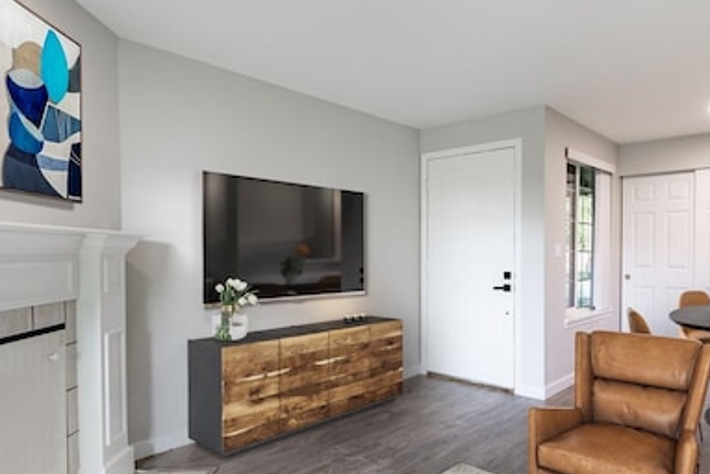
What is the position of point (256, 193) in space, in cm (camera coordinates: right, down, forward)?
(-69, -31, 365)

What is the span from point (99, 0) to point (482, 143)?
3105 millimetres

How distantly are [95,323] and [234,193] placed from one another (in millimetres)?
1262

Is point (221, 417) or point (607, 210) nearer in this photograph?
point (221, 417)

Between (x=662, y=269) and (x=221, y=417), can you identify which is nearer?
(x=221, y=417)

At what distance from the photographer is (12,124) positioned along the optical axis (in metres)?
2.24

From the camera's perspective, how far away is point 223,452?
118 inches

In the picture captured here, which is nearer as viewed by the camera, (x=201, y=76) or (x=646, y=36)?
(x=646, y=36)

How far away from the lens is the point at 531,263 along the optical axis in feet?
13.5

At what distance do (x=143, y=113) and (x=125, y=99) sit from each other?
0.12 m

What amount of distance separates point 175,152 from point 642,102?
366 centimetres

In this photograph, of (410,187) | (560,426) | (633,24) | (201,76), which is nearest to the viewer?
(560,426)

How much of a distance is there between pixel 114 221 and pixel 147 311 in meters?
0.59

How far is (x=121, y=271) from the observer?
2.84m

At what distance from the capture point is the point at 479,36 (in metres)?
2.86

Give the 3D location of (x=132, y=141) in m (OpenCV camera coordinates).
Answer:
(-1.32, -0.57, 3.14)

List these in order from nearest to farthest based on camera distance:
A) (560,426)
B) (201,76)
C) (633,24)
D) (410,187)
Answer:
(560,426) → (633,24) → (201,76) → (410,187)

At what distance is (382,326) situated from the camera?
392 cm

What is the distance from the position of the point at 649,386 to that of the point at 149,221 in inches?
118

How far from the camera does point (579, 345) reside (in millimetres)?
2374

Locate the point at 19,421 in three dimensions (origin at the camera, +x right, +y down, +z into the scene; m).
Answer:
(-1.41, 0.80, 2.21)

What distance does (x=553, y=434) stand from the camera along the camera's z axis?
2.12 m

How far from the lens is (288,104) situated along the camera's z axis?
12.9ft
